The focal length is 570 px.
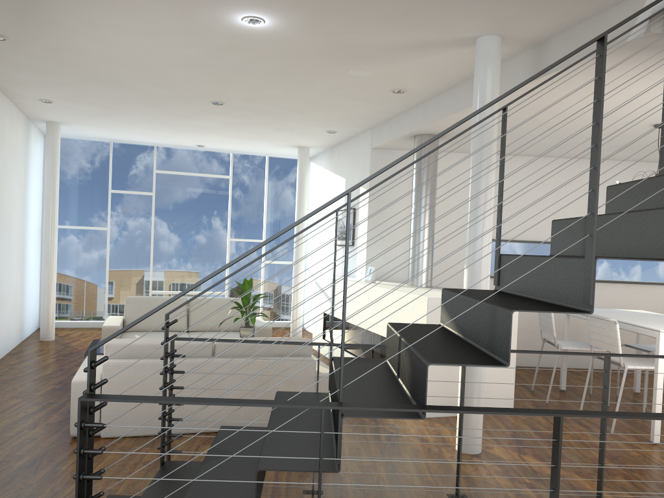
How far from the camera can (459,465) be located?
2714 mm

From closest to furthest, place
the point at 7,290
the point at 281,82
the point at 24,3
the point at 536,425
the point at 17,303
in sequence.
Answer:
the point at 24,3, the point at 536,425, the point at 281,82, the point at 7,290, the point at 17,303

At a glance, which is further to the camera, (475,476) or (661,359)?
(661,359)

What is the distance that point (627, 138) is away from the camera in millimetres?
4901

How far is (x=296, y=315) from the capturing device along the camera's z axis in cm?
722

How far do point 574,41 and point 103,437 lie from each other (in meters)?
3.43

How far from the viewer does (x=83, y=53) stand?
153 inches

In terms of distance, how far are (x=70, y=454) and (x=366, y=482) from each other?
158 cm

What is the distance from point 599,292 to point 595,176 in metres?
4.83

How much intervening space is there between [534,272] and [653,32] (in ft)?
4.48

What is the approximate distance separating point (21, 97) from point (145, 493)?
14.3 feet

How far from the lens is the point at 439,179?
596cm

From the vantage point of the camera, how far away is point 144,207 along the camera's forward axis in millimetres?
7601

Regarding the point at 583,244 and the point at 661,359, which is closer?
the point at 583,244

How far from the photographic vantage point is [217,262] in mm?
7930

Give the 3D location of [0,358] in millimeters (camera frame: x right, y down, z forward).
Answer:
(-3069, 872, 5319)

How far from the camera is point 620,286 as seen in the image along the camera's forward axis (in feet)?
19.9

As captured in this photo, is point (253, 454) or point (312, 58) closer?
point (253, 454)

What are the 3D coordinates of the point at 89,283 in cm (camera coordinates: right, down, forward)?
(-313, 25, 743)

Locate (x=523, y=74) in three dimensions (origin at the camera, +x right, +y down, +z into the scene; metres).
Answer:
(1.17, -1.15, 3.50)

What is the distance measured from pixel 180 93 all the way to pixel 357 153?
2133 mm

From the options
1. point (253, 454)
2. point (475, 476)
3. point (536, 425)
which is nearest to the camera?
point (253, 454)

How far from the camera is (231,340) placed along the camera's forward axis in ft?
8.75
